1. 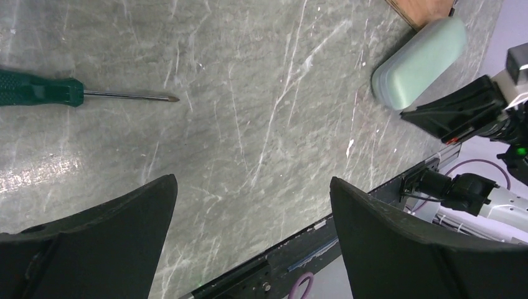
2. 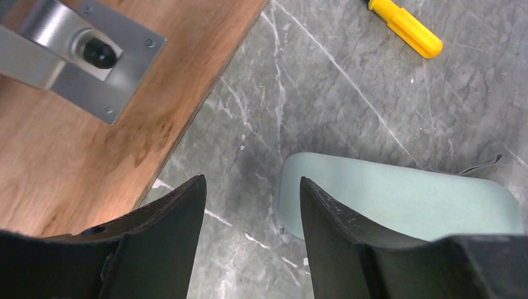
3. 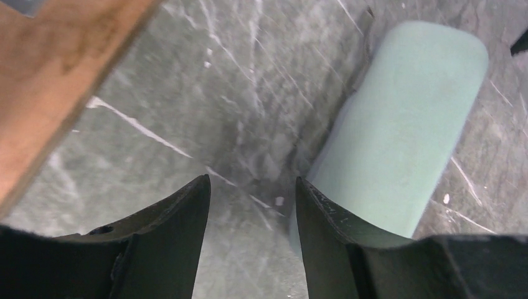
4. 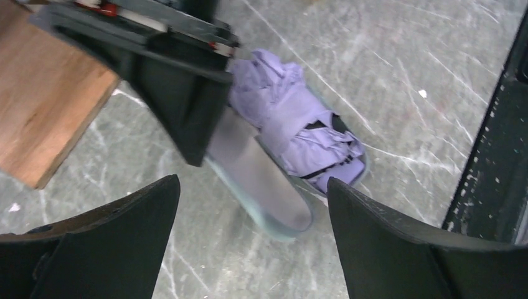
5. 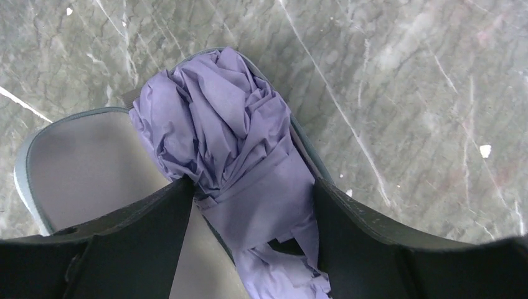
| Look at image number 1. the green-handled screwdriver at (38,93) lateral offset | Left by 13.7 centimeters. |
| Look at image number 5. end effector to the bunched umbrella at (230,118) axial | 1.0 centimeters. |
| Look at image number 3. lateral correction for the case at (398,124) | Right by 8.8 centimeters. |
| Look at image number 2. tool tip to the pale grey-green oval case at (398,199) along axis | 1.6 centimeters. |
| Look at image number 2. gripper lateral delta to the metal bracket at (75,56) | Left by 14.6 centimeters. |
